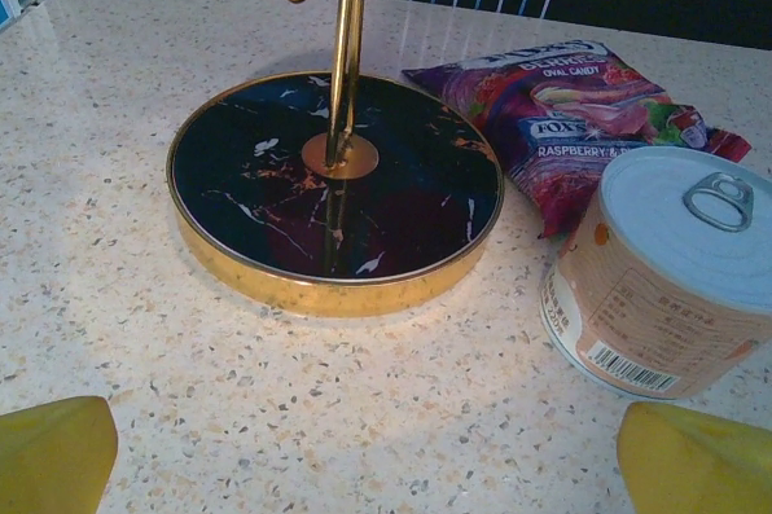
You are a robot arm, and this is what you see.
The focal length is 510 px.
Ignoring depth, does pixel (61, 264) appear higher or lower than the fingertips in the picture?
higher
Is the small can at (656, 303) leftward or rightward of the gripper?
right
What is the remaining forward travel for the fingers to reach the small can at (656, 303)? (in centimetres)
roughly 6.5 cm
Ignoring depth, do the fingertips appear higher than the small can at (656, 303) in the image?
no
